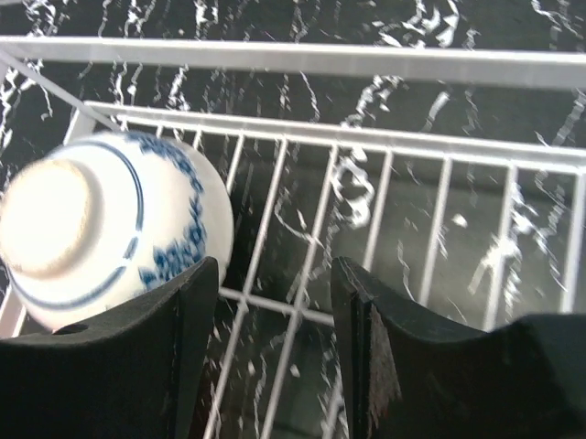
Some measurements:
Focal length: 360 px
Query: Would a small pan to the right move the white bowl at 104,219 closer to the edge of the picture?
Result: Yes
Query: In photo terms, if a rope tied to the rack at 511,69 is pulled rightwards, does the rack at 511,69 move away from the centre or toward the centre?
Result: Away from the centre
